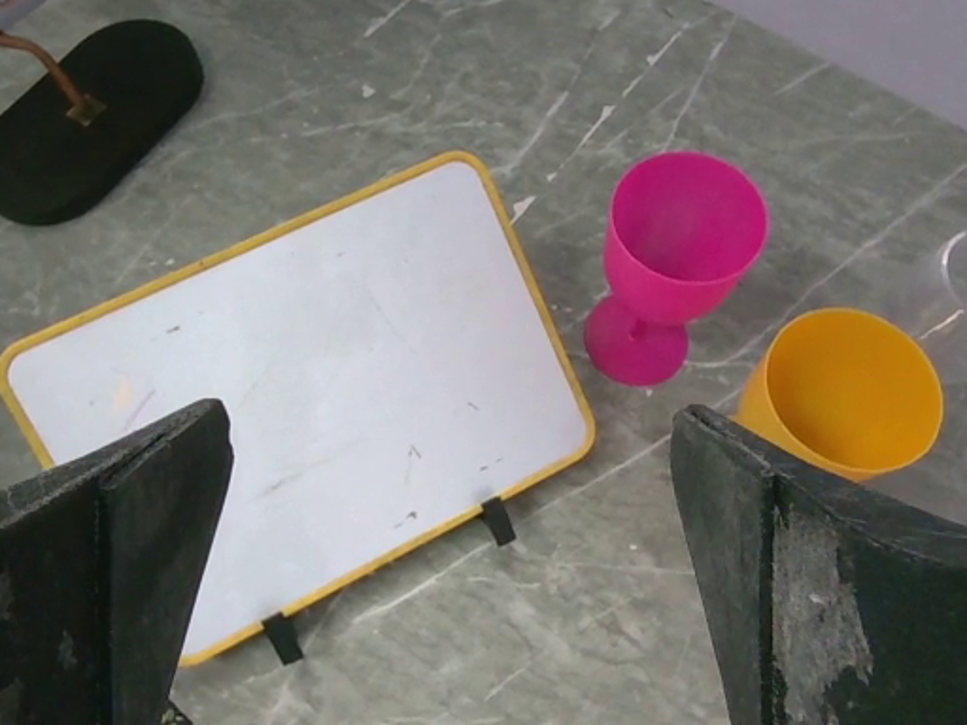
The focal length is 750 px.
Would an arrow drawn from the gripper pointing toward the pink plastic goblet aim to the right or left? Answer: right
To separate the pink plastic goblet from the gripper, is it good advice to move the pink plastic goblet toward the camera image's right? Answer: yes
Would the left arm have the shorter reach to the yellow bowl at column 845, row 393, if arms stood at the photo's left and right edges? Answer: no
